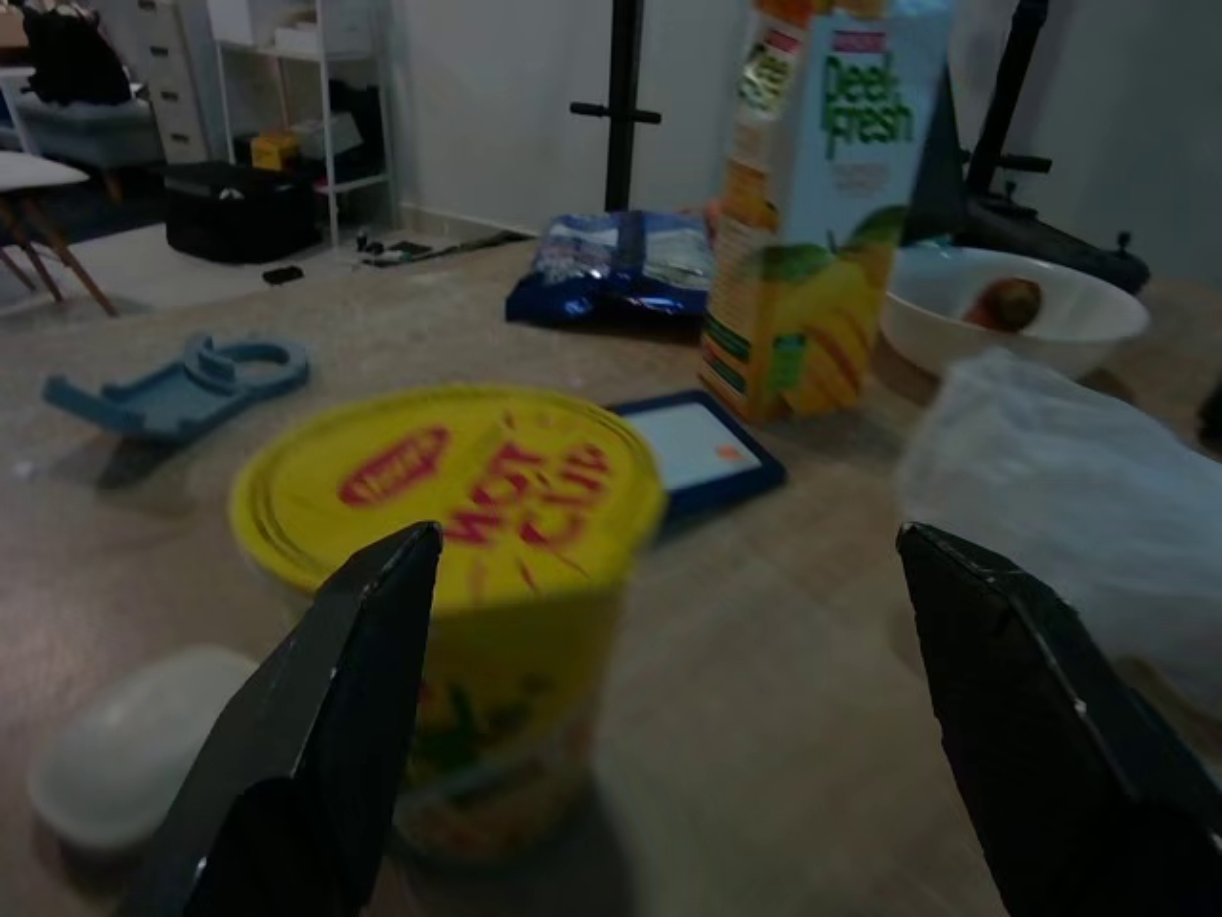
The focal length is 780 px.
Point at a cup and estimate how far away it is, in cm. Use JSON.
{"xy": [461, 633], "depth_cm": 14.3}
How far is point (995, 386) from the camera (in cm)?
27.3
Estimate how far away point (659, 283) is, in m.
0.511
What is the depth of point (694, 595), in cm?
30.1
